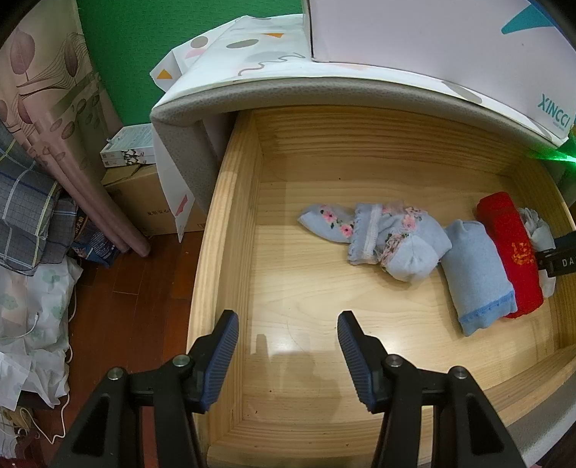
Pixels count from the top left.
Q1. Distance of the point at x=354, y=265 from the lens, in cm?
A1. 20.3

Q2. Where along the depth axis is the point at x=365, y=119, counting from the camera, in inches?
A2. 8.9

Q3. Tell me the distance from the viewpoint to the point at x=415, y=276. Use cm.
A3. 16.7

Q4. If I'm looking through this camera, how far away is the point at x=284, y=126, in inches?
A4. 9.5

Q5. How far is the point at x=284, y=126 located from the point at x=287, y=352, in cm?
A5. 22.4

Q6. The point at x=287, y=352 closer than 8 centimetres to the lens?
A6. No

